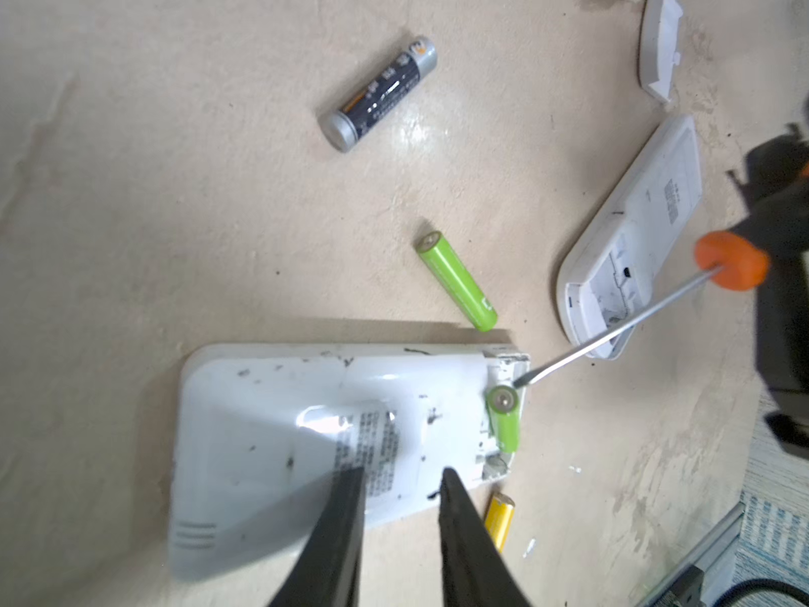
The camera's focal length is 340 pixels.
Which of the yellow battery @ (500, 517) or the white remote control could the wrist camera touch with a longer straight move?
The yellow battery
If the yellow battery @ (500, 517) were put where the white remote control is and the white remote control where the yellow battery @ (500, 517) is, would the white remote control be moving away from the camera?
Yes
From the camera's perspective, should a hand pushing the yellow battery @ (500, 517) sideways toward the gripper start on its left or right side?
Right
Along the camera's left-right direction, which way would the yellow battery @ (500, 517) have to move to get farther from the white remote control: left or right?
Right
